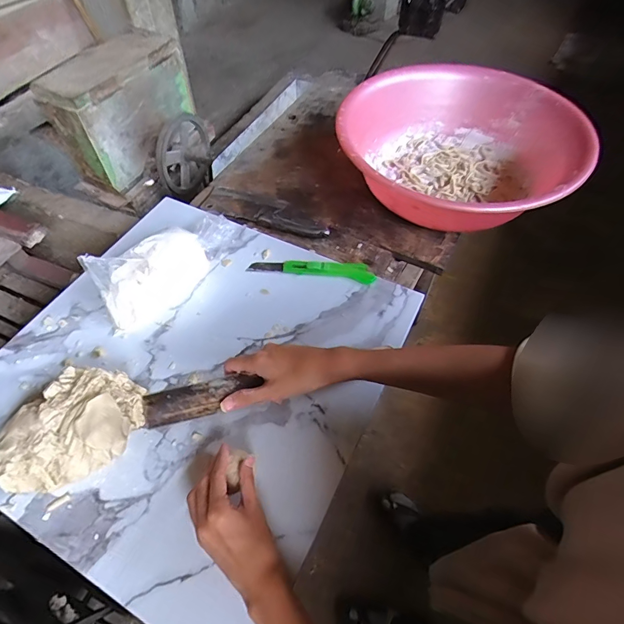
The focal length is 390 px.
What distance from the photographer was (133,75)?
2.958ft

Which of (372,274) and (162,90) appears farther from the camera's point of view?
(162,90)

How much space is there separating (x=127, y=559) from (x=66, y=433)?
0.483 feet

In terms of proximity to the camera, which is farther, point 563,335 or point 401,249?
point 563,335

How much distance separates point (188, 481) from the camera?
1.463 ft

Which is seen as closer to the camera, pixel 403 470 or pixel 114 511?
pixel 114 511

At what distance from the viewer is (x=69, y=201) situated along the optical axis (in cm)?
106.8

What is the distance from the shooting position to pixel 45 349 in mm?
547

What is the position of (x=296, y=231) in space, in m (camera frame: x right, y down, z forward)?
(-0.026, -0.137, 0.664)

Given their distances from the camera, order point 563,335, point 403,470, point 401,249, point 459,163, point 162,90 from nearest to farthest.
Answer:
point 401,249 < point 459,163 < point 162,90 < point 403,470 < point 563,335

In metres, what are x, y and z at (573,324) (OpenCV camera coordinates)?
(1.167, 0.057, 1.743)

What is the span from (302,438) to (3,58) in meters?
1.745

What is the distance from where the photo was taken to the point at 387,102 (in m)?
0.767

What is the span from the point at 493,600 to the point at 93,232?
1.099 metres

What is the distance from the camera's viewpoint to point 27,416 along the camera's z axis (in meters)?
0.442

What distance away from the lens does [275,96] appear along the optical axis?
2115 mm

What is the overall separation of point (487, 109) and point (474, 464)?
1.043 m

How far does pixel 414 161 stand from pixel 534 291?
4.147 feet

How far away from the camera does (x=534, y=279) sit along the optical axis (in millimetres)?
1716

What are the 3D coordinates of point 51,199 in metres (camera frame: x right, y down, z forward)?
(-0.710, -0.307, 1.067)

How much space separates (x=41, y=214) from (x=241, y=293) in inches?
31.37

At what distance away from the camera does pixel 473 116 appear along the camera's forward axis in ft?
2.597

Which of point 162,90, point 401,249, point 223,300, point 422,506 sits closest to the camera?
point 223,300
